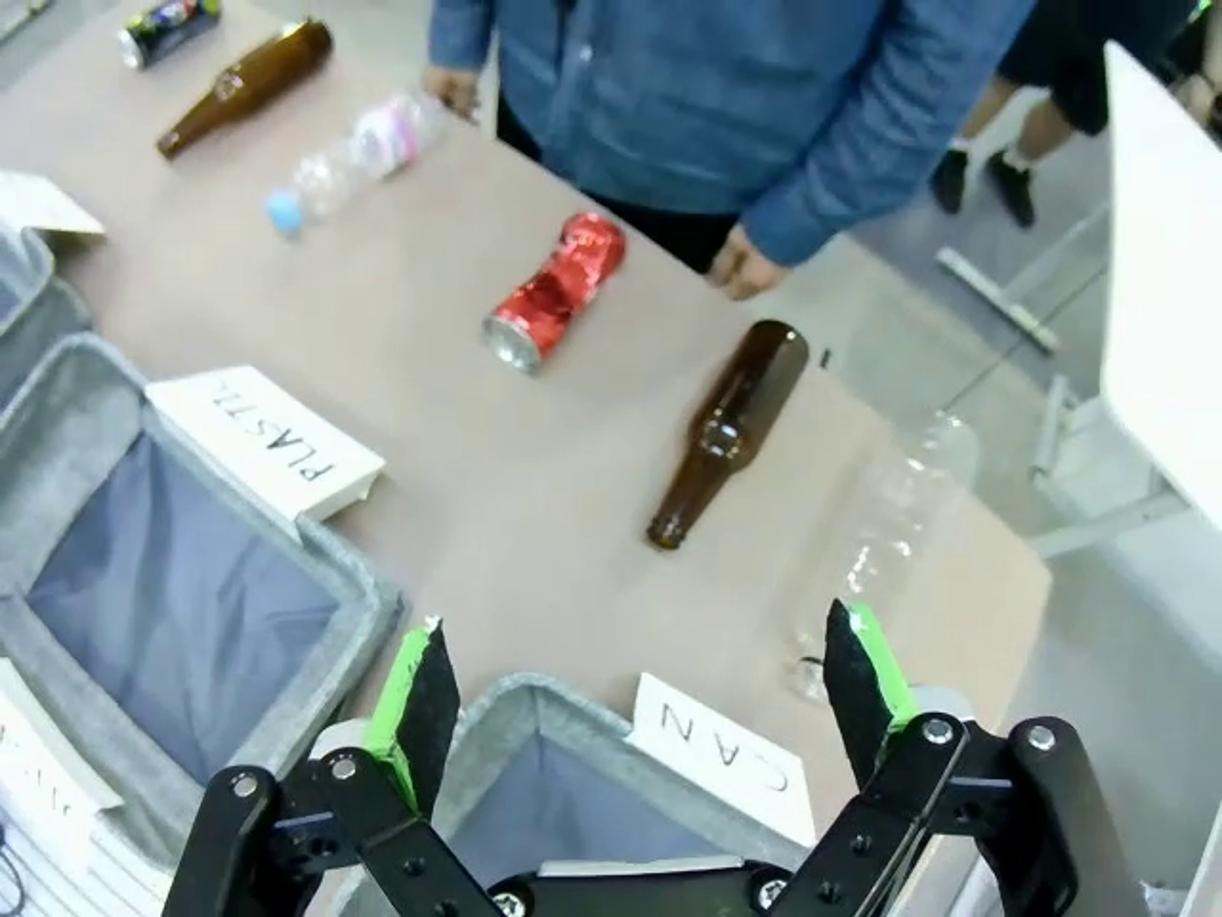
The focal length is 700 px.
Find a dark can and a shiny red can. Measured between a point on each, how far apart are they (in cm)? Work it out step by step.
Dark can: at (168, 29), depth ≈ 50.6 cm
Shiny red can: at (556, 291), depth ≈ 48.4 cm
Difference across the image ≈ 52.8 cm
Depth difference = 50.6 - 48.4 = 2.2 cm
Straight-line distance = √(difference across the image² + depth difference²) = √(52.8² + 2.2²) = 52.8 cm
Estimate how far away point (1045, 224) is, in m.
2.049
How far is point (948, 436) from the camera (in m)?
0.578
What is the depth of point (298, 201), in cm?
48.1
